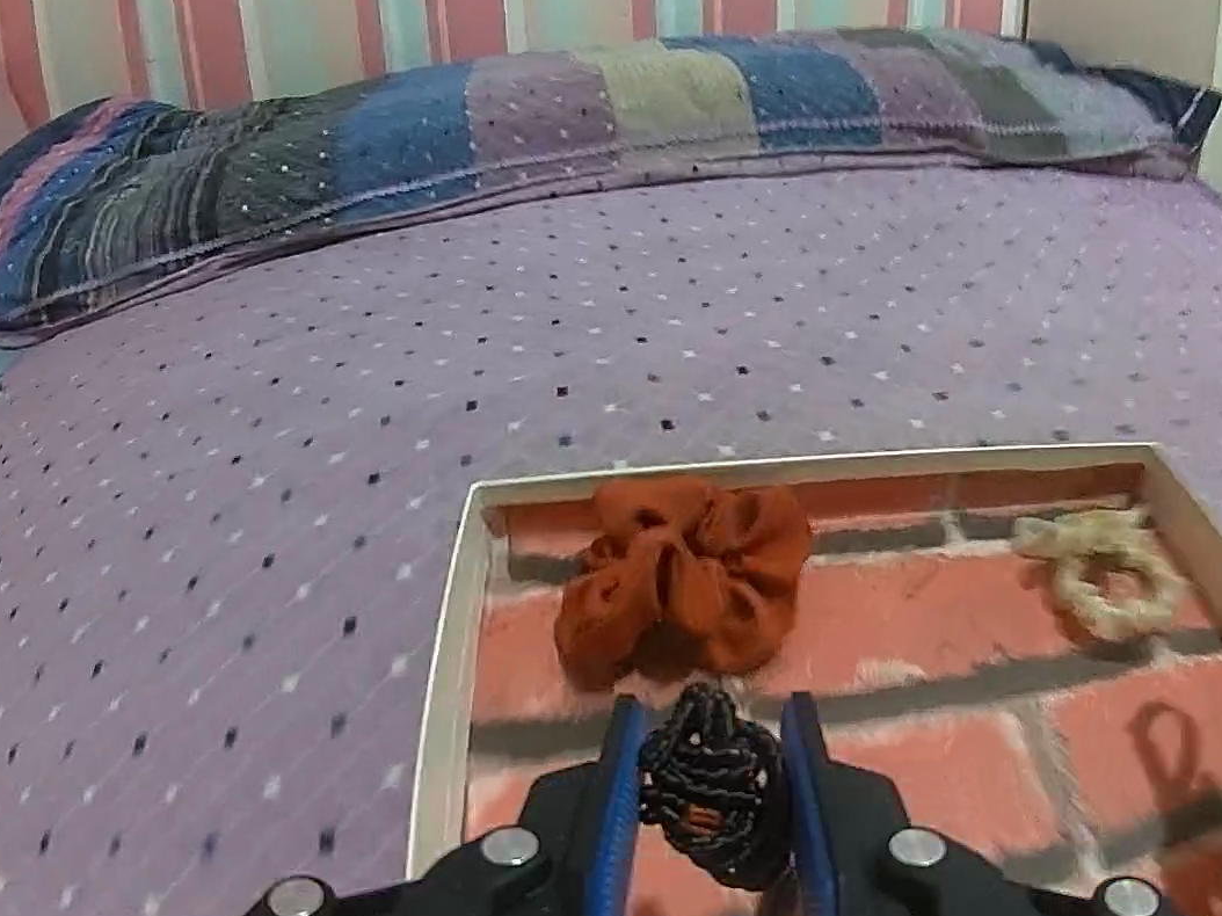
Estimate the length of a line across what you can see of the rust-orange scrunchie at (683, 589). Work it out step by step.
Real size ≈ 8.7 cm
Edges: (563, 589), (802, 573)
Size in the image = √((802 − 563)² + (589 − 573)²) = 240 px
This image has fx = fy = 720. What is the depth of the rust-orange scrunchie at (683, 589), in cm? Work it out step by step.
Depth = focal length × real size / size in the image = 720 × 8.7 / 240 = 26.1 cm
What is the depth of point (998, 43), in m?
1.082
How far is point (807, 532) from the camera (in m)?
0.271
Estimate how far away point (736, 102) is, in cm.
73.5
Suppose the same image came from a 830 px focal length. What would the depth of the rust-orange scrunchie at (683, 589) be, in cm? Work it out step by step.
Depth = focal length × real size / size in the image = 830 × 8.7 / 240 = 30.1 cm
